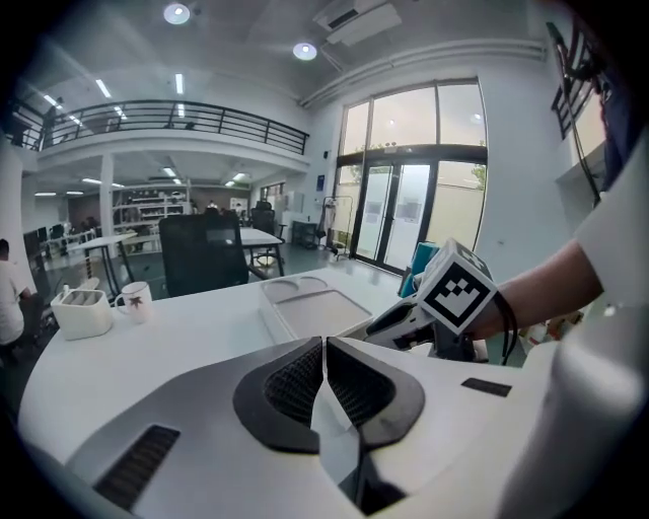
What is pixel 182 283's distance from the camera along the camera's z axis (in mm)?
639

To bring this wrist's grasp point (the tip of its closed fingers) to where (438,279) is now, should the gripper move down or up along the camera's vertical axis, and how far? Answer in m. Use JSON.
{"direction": "up", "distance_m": 0.035}

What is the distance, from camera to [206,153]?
276.0cm

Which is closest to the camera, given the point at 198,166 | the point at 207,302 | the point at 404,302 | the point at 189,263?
the point at 404,302

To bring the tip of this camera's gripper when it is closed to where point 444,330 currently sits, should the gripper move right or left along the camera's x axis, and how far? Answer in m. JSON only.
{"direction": "right", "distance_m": 0.129}

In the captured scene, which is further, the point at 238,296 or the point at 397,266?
the point at 397,266

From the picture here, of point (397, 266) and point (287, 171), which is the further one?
point (287, 171)

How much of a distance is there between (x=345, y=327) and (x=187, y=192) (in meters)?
4.64

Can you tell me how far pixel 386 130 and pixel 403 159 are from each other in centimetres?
91.8

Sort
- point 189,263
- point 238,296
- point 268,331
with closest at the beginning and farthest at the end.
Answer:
point 268,331, point 238,296, point 189,263

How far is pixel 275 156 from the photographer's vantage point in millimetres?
3738

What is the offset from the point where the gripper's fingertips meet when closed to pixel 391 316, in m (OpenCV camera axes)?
(0.111, 0.043, 0.128)

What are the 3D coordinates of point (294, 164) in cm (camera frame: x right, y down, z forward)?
(-84.3, -293.9, 418.9)

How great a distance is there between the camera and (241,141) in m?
2.98

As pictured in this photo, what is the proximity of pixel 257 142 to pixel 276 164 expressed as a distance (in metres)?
0.83

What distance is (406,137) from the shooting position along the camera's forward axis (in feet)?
8.15

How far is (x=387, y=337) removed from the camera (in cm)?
18.7

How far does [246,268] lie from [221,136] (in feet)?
12.97

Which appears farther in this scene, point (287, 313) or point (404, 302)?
point (287, 313)

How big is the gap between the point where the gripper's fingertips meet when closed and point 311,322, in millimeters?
197

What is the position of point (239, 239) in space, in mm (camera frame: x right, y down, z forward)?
(-540, -136, 927)

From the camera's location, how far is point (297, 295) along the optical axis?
36.9cm

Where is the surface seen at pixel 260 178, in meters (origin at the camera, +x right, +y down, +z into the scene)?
(-2.439, -3.219, 5.353)

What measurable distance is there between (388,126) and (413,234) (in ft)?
8.53

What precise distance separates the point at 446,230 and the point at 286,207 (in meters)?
4.64

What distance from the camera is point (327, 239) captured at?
4.48 meters

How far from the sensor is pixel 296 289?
1.313 ft
